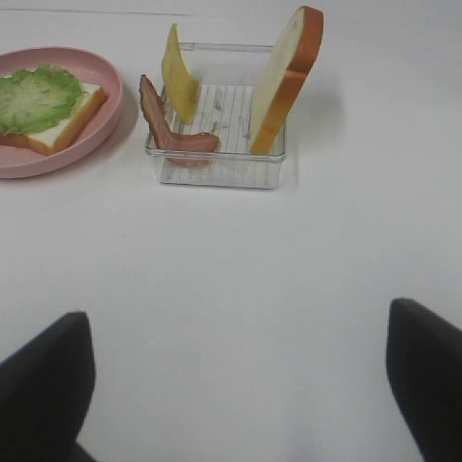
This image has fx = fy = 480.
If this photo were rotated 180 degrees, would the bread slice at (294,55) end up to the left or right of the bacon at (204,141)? Left.
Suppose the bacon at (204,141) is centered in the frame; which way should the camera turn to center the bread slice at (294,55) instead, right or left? Right.
